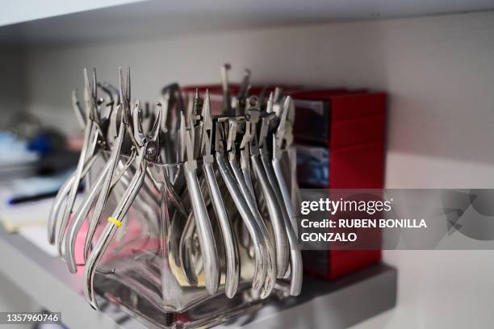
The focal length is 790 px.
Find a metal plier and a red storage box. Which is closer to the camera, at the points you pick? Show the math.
Metal plier: pixel (129, 196), depth ≈ 52.0 cm
Red storage box: pixel (345, 160), depth ≈ 61.8 cm
Comparison: 52.0 < 61.8
Closer to the camera: metal plier
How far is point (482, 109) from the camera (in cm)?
58.4
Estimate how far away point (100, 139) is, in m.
0.590
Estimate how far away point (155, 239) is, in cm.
55.8
